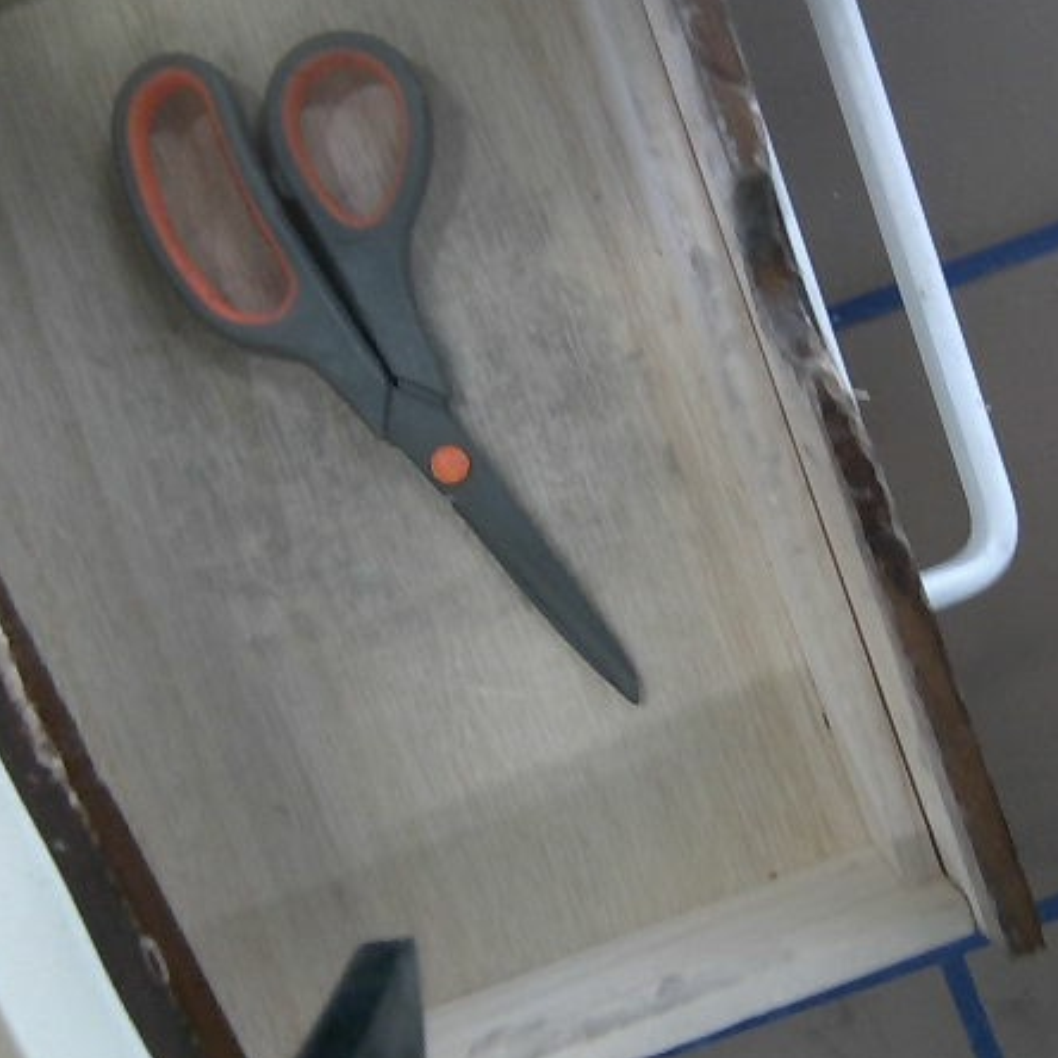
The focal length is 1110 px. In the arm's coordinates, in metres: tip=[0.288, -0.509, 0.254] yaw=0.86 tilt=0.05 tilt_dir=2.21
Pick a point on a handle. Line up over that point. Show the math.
Handle: pixel (210, 213)
Going straight down, the gripper lands at: (711, 742)
Error right in the picture: about -0.124 m
Error up in the picture: about 0.141 m
Picture right, in the arm's axes = (cos(yaw), sin(yaw)) = (cos(0.86), sin(0.86)) = (0.652, 0.758)
Picture up, in the arm's axes = (-sin(yaw), cos(yaw)) = (-0.758, 0.652)
Move = error right * picture right + error up * picture up = -0.124 * (0.652, 0.758) + 0.141 * (-0.758, 0.652) = (-0.188, -0.002) m
Target = tip + move = (0.288, -0.509) + (-0.188, -0.002) = (0.100, -0.511) m
Length of the move = sqrt((-0.188)^2 + (-0.002)^2) = 0.188 m
Lined up before the move (within 0.02 m)? 0.188 >= 0.02, so no
